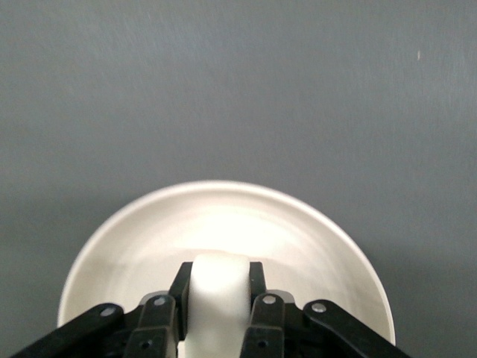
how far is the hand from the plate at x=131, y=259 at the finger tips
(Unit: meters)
0.064 m.

